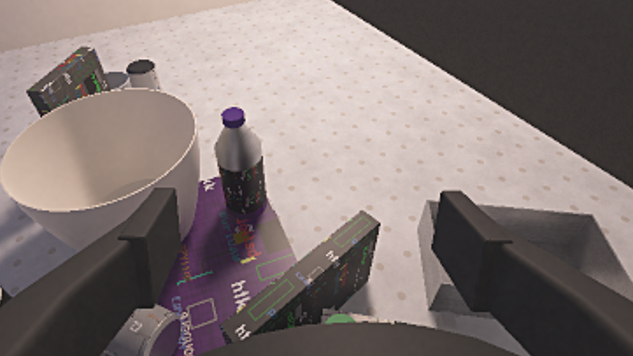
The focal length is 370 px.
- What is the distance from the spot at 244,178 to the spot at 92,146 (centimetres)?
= 26.0
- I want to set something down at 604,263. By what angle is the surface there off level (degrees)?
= 90
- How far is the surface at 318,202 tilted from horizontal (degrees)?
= 0
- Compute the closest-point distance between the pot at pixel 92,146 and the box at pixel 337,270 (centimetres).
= 16.2
